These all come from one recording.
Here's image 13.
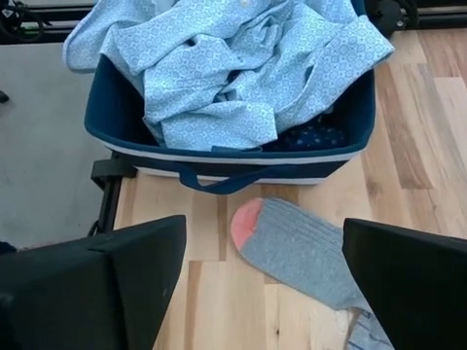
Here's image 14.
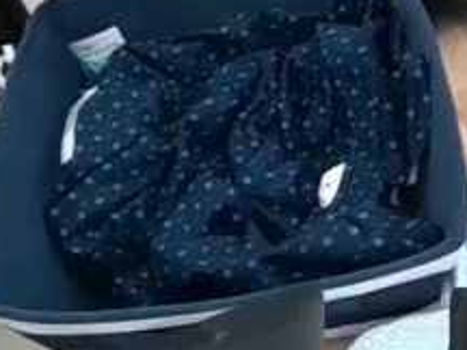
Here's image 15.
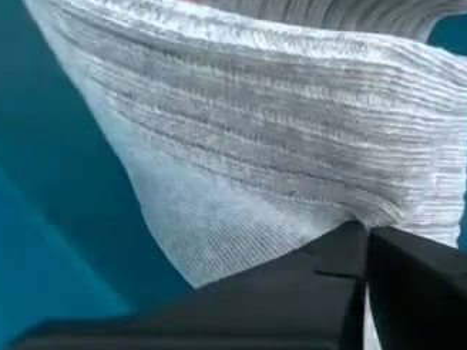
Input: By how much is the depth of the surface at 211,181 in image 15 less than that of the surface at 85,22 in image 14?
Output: 46.9 centimetres
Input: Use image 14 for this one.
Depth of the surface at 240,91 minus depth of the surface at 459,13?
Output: -12.5 centimetres
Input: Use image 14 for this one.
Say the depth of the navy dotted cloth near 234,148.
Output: 48.4 centimetres
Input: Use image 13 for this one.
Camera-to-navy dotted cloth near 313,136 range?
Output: 32.6 centimetres
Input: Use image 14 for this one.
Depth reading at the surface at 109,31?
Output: 58.5 centimetres
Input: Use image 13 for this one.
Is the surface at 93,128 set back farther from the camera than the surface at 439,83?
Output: no
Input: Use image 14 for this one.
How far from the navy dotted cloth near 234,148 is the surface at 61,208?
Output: 12.2 centimetres
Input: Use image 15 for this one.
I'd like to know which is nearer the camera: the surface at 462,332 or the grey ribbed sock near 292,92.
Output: the surface at 462,332
